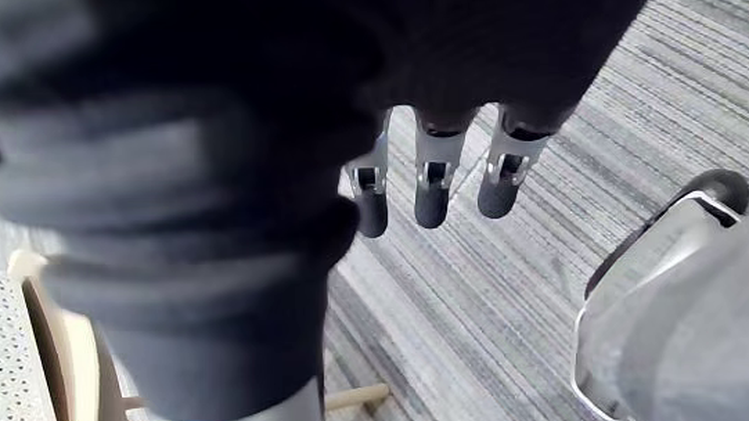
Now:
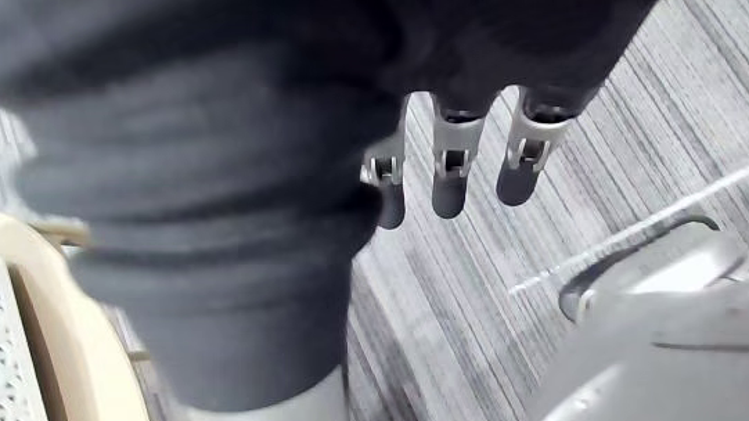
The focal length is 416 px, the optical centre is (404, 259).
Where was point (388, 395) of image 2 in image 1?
[371, 355]
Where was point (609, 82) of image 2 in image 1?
hidden
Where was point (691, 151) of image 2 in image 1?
hidden
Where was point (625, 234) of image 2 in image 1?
hidden
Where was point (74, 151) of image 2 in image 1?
on the gripper
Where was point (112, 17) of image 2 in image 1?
on the gripper
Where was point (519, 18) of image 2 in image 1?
on the gripper
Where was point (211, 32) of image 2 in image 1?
on the gripper
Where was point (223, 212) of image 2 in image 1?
on the gripper
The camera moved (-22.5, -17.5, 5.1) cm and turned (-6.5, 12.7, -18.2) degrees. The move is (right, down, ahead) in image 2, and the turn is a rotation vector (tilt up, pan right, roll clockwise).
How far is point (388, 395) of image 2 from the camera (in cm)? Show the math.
In image 1: (371, 355)
Lens distortion: small
With the camera's turn undone = (371, 355) rotated by (6.5, -12.7, 18.2) degrees = (256, 280)
Shift in x = 256 - 388 = -132 px
Pixels from centre = 256 - 404 = -148 px
Depth = (focal length * move right - pixels from centre * move ahead) / shift = (416 * (-22.5) - (-148) * 5.1) / (-132) = (-9360 - (-754.8)) / (-132) = -8605.2 / (-132) = 65.2 cm
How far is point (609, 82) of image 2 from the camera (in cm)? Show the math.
In image 1: hidden, so can't triangulate
Depth: about 53.9 cm
